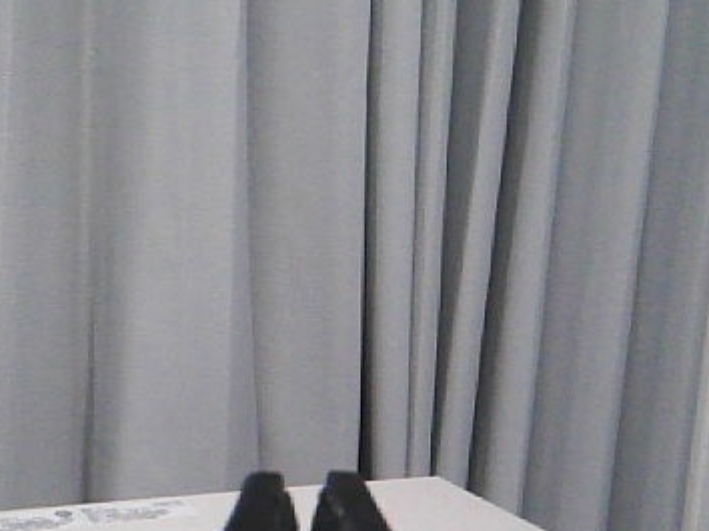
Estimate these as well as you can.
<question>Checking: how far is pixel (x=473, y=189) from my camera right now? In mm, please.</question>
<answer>863</answer>
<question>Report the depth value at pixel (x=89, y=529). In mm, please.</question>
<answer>483</answer>
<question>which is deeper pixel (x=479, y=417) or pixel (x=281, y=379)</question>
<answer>pixel (x=479, y=417)</answer>
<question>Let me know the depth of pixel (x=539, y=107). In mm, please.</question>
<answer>889</answer>
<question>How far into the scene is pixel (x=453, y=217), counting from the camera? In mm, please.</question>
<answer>869</answer>
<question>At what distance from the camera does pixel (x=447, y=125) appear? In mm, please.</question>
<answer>835</answer>
